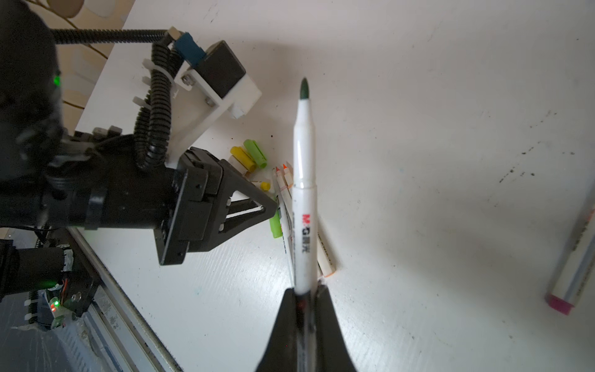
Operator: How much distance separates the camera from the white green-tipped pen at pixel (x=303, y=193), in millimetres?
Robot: around 80 millimetres
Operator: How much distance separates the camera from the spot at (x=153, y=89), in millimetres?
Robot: around 126 millimetres
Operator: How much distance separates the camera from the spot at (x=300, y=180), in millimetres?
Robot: around 80 millimetres
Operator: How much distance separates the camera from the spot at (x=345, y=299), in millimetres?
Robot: around 195 millimetres
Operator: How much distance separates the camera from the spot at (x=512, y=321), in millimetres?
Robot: around 150 millimetres
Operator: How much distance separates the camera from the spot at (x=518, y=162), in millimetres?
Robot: around 166 millimetres
